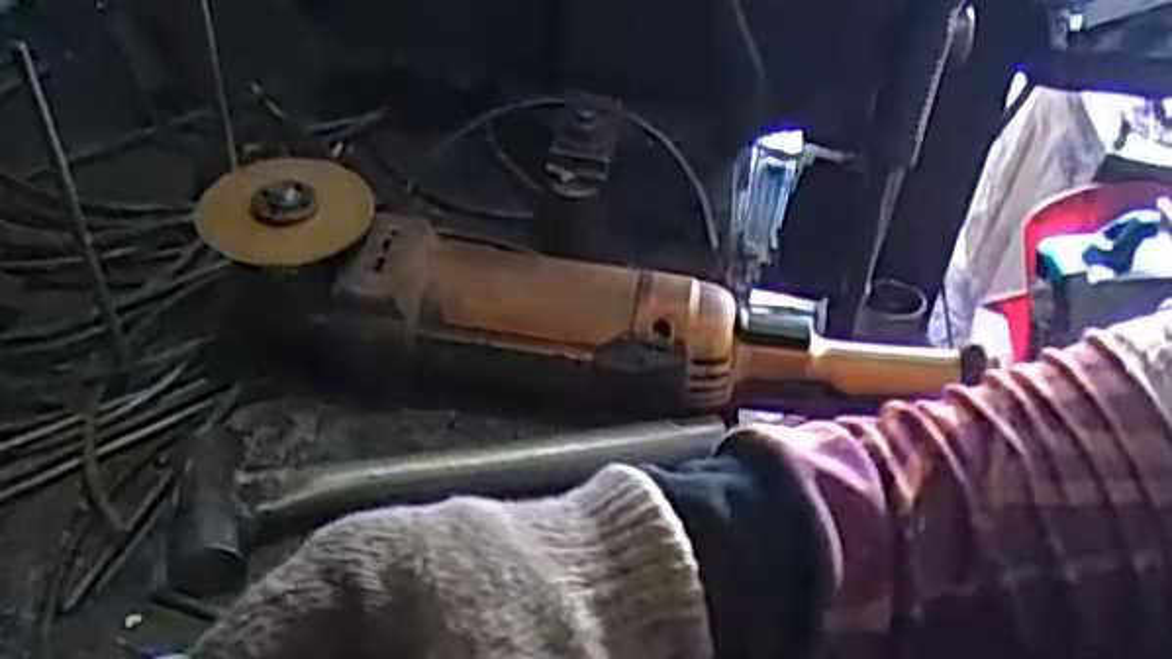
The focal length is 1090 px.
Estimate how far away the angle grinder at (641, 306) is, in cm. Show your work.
Edge pixels: (205, 188), (931, 395)
Actual span: about 35.9 cm
Apparent span = sqrt((931 - 205)^2 + (395 - 188)^2) = 755 px
Depth = focal length * actual span / apparent span = 1090 * 35.9 / 755 = 51.8 cm
